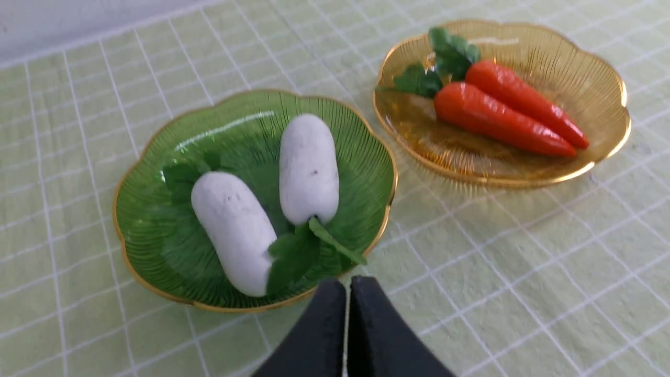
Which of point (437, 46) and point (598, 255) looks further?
point (437, 46)

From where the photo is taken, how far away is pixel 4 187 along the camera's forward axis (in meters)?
0.491

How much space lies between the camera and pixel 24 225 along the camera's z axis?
457 millimetres

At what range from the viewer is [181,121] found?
0.475 m

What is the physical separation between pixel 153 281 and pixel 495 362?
0.265 m

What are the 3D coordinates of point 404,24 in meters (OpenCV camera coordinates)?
(0.091, -0.230, 0.642)

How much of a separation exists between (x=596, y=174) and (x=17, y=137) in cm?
62.1

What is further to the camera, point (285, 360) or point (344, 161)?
point (344, 161)

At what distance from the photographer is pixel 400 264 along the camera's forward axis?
402 mm

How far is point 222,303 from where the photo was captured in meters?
0.371

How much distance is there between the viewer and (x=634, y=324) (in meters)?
0.358

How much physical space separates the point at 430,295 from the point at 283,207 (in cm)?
14.2

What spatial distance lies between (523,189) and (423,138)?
0.389ft

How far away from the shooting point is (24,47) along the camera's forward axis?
64.0 cm

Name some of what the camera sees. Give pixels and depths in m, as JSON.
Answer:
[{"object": "green plate", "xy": [136, 172], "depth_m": 0.439}, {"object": "radishes", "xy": [236, 230], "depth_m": 0.368}]

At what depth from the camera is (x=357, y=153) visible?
46.4 centimetres

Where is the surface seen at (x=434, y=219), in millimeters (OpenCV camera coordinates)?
(88, 22, 428)

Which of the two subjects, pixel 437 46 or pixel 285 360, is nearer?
pixel 285 360
